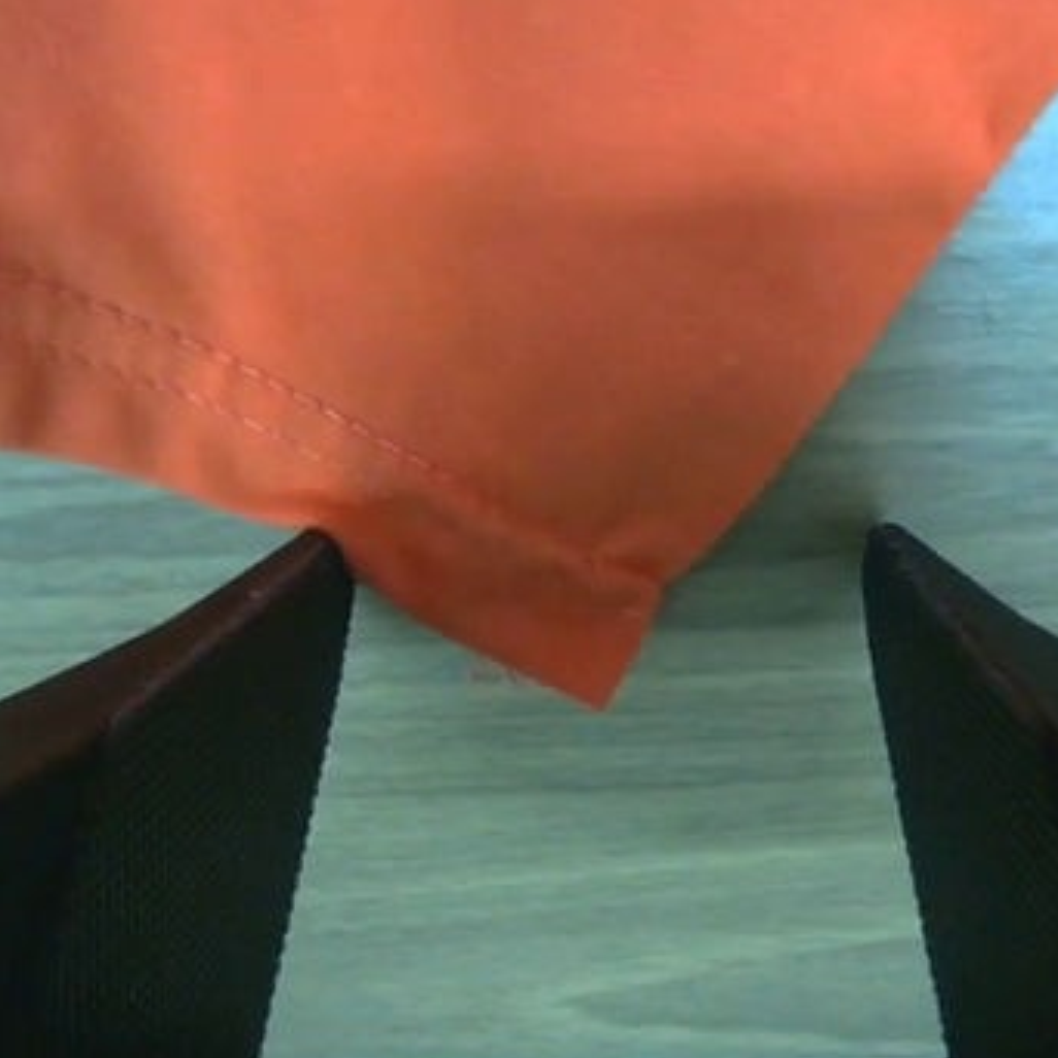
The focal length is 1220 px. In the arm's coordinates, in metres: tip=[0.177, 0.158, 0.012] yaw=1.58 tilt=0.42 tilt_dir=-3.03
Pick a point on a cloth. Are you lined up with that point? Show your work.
Cloth: pixel (397, 97)
Going straight down, the gripper lands at: (599, 554)
Gap right in the image ~ -0.019 m
Gap up in the image ~ 0.056 m
Image right, in the arm's axes = (cos(yaw), sin(yaw)) = (cos(1.58), sin(1.58)) = (-0.009, 1.000)
Image up, in the arm's axes = (-sin(yaw), cos(yaw)) = (-1.000, -0.009)
Move = gap right * image right + gap up * image up = -0.019 * (-0.009, 1.000) + 0.056 * (-1.000, -0.009) = (-0.056, -0.020) m
New position = tip + move = (0.177, 0.158) + (-0.056, -0.020) = (0.121, 0.138) m
Length of the move = sqrt((-0.056)**2 + (-0.020)**2) = 0.059 m
Lined up (within 0.02 m)? 0.059 >= 0.02, so no
